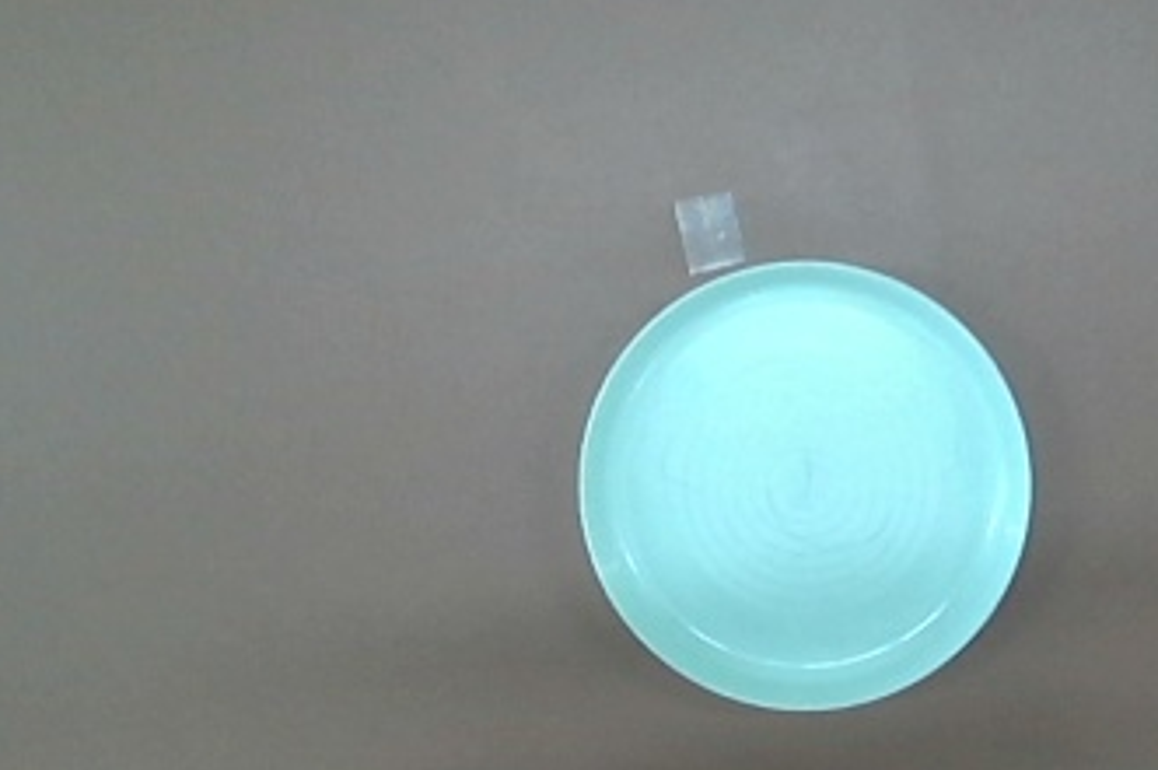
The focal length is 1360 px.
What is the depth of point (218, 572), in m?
0.575
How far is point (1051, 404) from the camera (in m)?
0.563
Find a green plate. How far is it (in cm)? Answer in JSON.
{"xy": [809, 453], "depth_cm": 56.5}
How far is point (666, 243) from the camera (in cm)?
55.8
